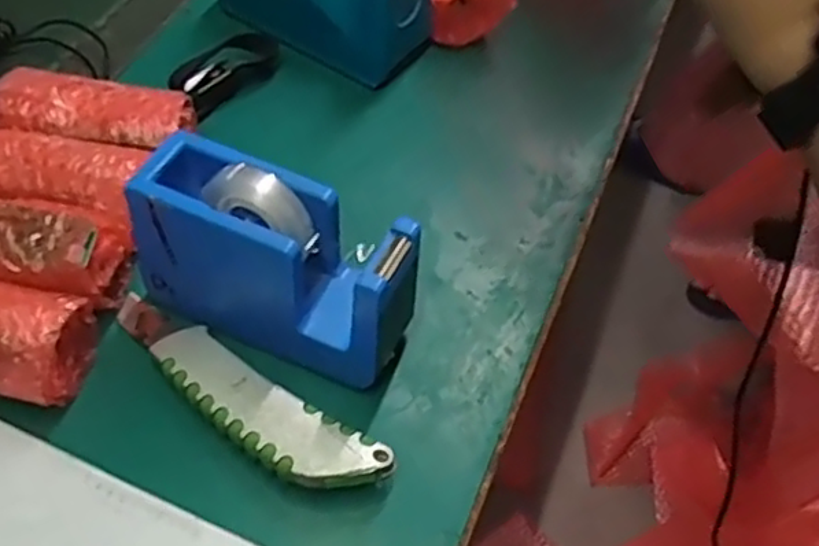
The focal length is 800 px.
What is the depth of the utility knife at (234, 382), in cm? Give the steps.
Opposite edges: (119, 308), (383, 480)
Physical size across the view ~ 14.9 cm
Size in pixels = sqrt((383 - 119)**2 + (480 - 308)**2) = 315 px
Depth = focal length * physical size / size in pixels = 800 * 14.9 / 315 = 37.8 cm
